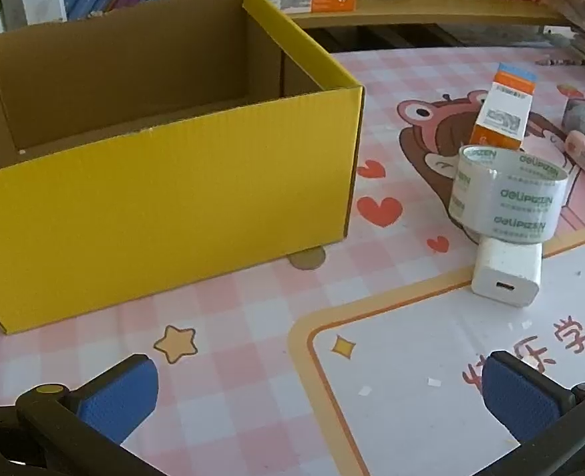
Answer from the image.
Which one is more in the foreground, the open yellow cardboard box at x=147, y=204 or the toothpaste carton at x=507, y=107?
open yellow cardboard box
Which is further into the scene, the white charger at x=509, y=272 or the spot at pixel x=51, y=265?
white charger at x=509, y=272
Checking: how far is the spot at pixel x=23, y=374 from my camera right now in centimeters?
26.1
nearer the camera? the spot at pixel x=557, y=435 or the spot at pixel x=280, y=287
spot at pixel x=557, y=435
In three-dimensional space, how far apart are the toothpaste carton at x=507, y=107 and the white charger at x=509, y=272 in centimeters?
17.0
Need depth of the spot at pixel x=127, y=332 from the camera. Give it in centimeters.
28.6
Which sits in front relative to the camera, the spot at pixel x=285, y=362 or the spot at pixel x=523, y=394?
spot at pixel x=523, y=394
